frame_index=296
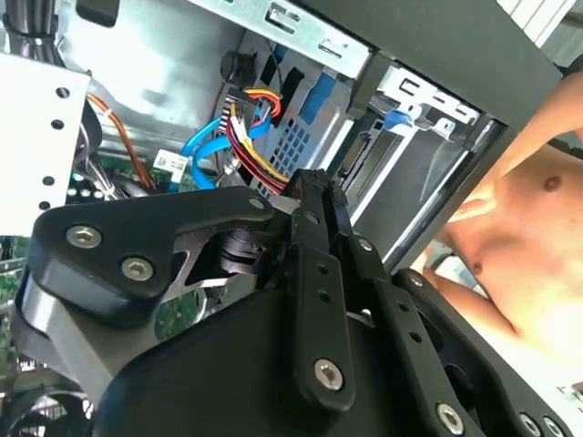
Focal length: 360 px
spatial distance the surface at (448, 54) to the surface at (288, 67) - 10.5 cm
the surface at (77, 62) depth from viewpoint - 23.5 cm
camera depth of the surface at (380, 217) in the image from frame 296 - 26.0 cm
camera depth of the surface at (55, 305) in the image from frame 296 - 6.5 cm
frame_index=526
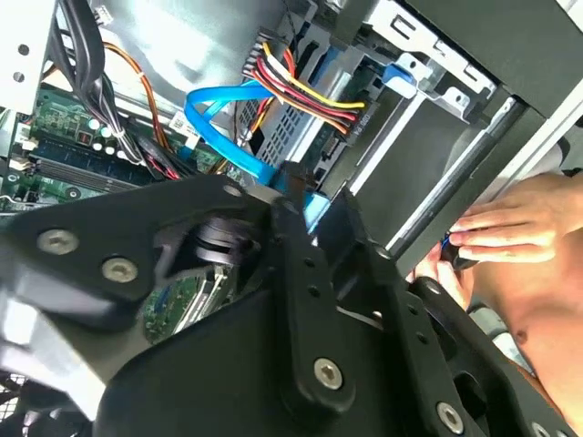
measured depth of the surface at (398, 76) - 16.5 cm
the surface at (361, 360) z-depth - 7.8 cm
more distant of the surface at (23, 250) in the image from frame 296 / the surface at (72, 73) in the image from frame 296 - the surface at (23, 250) in the image from frame 296
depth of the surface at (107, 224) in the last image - 7.5 cm
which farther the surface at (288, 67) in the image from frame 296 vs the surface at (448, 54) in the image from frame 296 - the surface at (288, 67) in the image from frame 296
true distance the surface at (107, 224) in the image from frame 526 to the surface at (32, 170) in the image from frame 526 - 25.5 cm
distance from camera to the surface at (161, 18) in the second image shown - 26.4 cm
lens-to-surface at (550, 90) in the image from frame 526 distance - 17.8 cm
